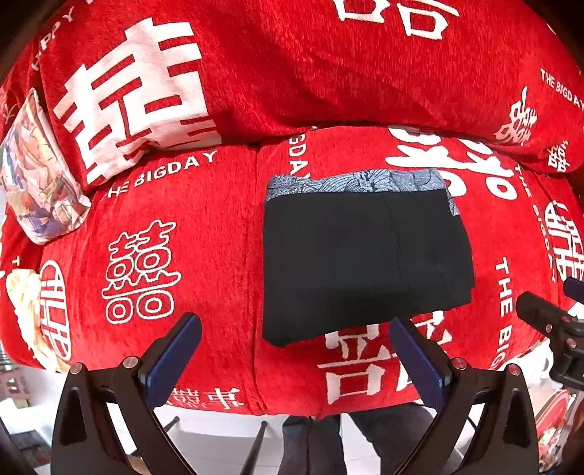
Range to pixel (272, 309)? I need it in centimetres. 25.1
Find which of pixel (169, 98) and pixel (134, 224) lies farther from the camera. pixel (134, 224)
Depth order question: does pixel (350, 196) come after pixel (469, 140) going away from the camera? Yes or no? No
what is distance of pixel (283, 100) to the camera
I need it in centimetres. 33.4
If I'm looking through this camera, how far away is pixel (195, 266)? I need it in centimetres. 33.5
